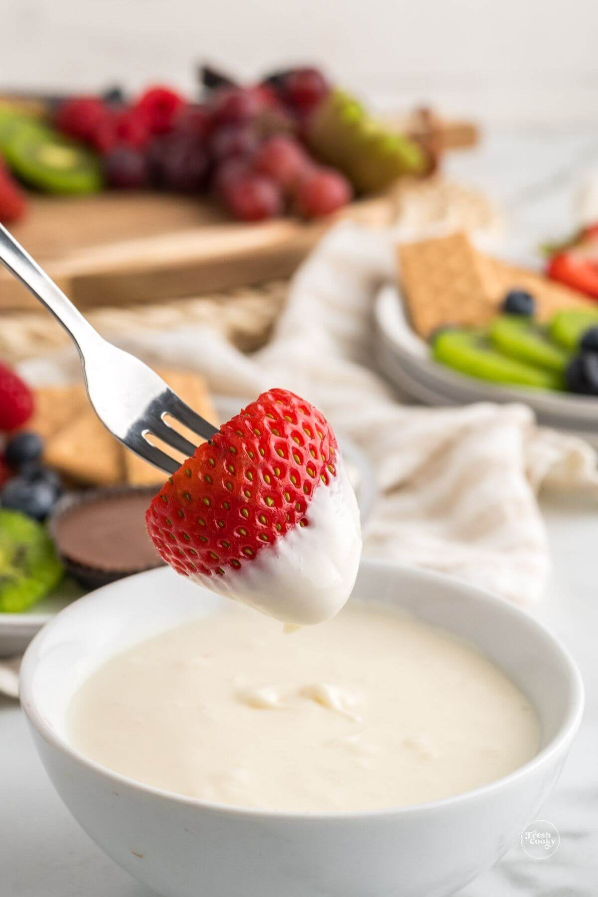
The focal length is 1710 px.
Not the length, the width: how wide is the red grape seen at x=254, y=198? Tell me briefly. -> About 23 millimeters across.
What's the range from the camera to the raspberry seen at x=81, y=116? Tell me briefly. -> 736 millimeters or so.
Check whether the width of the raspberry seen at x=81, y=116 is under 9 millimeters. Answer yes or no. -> no
